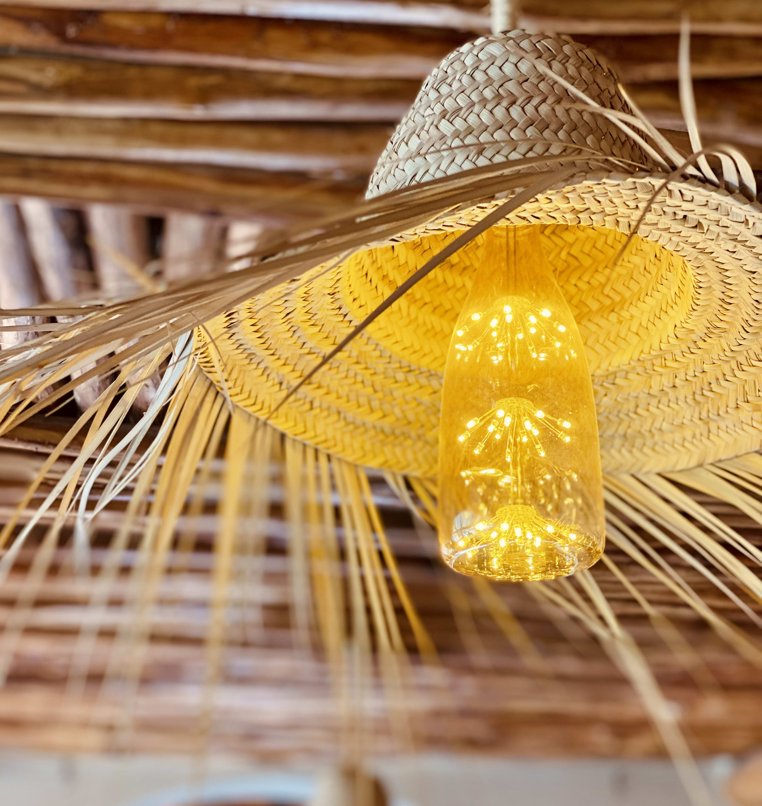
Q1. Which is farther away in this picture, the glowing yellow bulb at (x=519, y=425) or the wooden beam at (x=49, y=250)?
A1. The wooden beam.

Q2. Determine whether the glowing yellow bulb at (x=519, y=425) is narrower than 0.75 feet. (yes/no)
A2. Yes.

